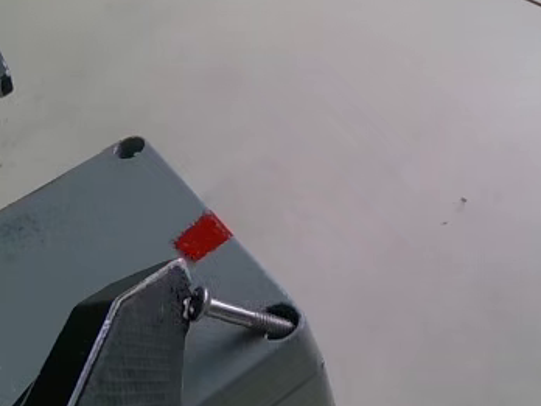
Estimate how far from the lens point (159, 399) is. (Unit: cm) 8.5
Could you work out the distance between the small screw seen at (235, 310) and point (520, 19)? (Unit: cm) 18.9
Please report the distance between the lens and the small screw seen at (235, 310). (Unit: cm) 11.1
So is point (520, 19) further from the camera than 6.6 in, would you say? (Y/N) Y
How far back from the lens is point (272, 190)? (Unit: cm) 19.7
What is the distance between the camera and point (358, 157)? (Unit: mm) 200
